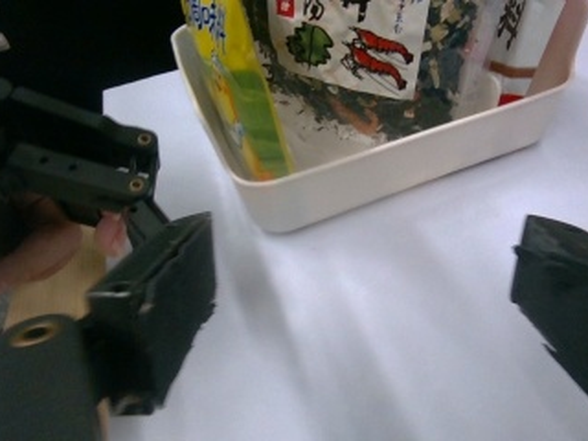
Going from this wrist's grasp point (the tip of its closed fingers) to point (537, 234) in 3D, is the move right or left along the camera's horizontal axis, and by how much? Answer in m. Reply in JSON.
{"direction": "right", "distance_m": 0.035}

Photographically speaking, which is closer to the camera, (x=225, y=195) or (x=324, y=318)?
(x=324, y=318)

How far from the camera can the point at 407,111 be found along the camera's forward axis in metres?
0.24

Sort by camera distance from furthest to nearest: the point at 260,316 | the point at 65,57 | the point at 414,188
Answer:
the point at 65,57 → the point at 414,188 → the point at 260,316

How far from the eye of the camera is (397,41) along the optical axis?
21.3 cm

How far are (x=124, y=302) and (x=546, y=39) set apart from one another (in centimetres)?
22.4

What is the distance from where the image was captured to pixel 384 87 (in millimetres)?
233

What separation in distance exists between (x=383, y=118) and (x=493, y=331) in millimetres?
139

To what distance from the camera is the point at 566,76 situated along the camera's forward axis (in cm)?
23.3

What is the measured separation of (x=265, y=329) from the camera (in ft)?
0.69

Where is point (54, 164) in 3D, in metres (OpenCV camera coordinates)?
(-0.089, -0.021, 0.155)

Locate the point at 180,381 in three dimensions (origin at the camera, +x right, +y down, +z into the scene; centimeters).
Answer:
(-5.5, 7.9, 19.9)

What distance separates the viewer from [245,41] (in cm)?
16.9

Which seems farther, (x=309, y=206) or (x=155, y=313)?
(x=309, y=206)

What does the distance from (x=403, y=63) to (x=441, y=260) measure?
11.3 centimetres

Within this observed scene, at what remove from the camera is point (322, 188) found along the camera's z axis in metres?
0.22

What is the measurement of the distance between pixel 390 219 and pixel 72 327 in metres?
0.20

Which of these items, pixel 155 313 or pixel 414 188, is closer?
pixel 155 313

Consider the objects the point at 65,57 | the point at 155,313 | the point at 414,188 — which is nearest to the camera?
the point at 155,313

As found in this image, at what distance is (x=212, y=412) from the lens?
186mm

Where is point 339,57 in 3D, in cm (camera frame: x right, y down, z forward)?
(2.7, -9.7, 23.7)

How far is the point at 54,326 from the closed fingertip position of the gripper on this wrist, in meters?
0.07

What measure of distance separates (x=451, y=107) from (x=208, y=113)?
139 mm

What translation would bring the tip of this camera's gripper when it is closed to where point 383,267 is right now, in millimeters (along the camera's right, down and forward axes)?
(33, 20, 112)

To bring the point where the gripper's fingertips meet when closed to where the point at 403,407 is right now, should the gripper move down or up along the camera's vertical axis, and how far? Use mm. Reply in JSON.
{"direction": "down", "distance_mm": 75}

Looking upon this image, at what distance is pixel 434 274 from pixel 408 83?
0.360ft

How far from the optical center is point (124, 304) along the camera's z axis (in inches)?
2.60
